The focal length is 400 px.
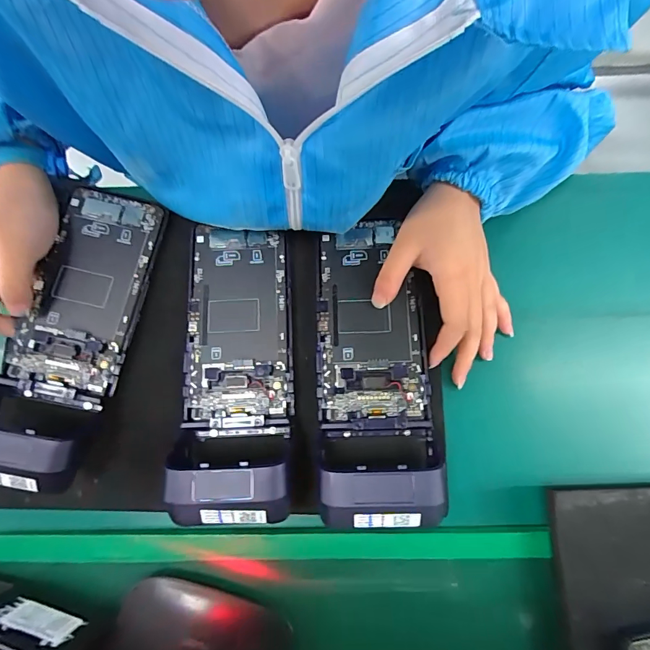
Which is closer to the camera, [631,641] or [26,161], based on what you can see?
[631,641]

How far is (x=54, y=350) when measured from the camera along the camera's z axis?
0.293m

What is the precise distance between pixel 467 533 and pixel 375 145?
0.878 feet

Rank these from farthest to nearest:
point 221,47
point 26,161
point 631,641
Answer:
point 26,161
point 631,641
point 221,47

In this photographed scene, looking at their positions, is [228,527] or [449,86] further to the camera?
[228,527]

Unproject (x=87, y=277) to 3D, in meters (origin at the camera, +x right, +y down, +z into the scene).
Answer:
(-0.185, -0.037, 0.309)

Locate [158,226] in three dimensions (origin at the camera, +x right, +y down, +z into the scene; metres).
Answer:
(-0.136, -0.080, 0.324)

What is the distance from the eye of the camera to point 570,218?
0.949m

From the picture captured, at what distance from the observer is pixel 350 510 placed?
24.2cm

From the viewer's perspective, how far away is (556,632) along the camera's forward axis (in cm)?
24.9

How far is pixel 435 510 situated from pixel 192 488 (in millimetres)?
150

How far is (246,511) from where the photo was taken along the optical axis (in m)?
0.245

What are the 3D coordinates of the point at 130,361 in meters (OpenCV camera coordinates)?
(-0.150, 0.028, 0.307)

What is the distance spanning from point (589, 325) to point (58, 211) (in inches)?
39.27

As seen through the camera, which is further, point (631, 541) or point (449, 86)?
point (631, 541)

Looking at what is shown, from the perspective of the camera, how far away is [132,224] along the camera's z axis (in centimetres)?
32.0

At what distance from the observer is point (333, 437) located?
11.44 inches

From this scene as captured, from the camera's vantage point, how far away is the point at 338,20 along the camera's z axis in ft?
0.611

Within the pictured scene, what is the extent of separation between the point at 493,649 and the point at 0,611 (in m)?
0.307

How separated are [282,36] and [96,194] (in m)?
0.208

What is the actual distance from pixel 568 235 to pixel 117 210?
0.974m

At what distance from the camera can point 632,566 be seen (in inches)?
9.88

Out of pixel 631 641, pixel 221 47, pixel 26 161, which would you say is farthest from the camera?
pixel 26 161
